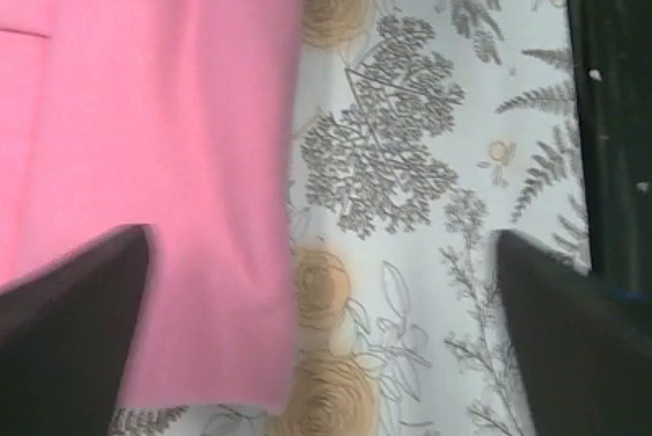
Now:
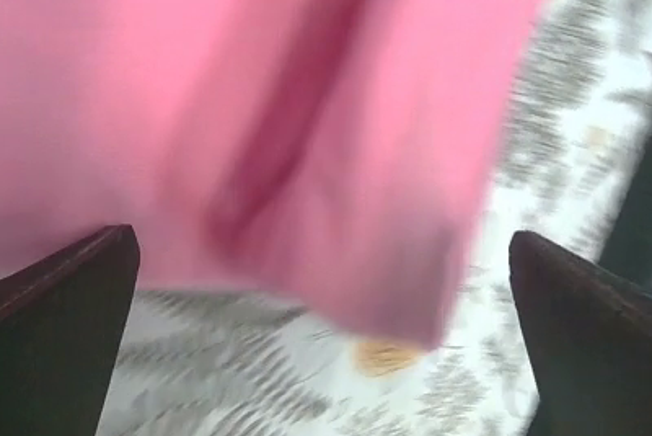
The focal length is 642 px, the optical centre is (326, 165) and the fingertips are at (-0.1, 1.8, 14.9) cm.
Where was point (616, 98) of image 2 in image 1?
[507, 106]
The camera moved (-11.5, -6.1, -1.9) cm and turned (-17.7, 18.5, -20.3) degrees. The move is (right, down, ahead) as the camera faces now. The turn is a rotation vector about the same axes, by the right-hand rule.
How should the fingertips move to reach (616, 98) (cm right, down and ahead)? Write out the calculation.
Match in image 1: (507, 106)
Lens distortion: small
With the camera's turn undone = (507, 106) rotated by (17.7, -18.5, 20.3) degrees = (348, -63)
Disparity in x = 348 − 616 = -268 px
Pixels from centre = 348 − 326 = 22 px
Depth = (focal length × move right − pixels from centre × move ahead) ÷ disparity = (642 × (-11.5) − 22 × (-1.9)) ÷ (-268) = (-7383 − (-41.8)) ÷ (-268) = -7341.2 ÷ (-268) = 27.4 cm
Right of the camera = (x − centre x) × depth ÷ focal length = (616 − 326) × 27.4 ÷ 642 = 12.4 cm
Down from the camera = (y − centre y) × depth ÷ focal length = (98 − 165) × 27.4 ÷ 642 = -2.9 cm
From the fingertips = (right, down, depth) − fingertips = (12.4, -2.9, 27.4) − (-0.1, 1.8, 14.9) = (12.5, -4.7, 12.5) cm
Would the fingertips close on that exact spot? no
